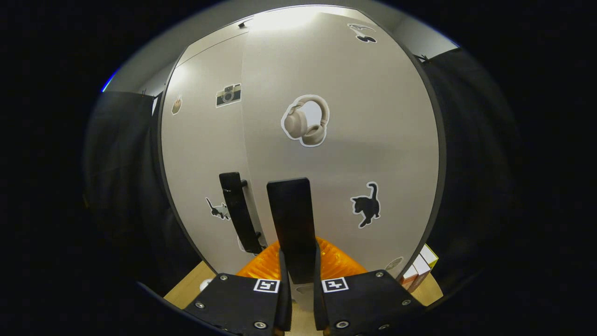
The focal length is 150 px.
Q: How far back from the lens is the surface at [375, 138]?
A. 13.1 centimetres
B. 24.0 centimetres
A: A. 13.1 centimetres
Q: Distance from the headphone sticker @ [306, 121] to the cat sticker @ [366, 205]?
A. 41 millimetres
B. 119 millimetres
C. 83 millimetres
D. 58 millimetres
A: B. 119 millimetres
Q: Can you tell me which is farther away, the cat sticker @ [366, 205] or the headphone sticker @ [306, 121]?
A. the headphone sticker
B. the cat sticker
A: B. the cat sticker
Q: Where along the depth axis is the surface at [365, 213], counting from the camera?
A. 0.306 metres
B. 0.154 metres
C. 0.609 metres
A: B. 0.154 metres
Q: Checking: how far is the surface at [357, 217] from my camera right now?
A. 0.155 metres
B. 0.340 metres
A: A. 0.155 metres
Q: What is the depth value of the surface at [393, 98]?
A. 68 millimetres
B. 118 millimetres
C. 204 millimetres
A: B. 118 millimetres
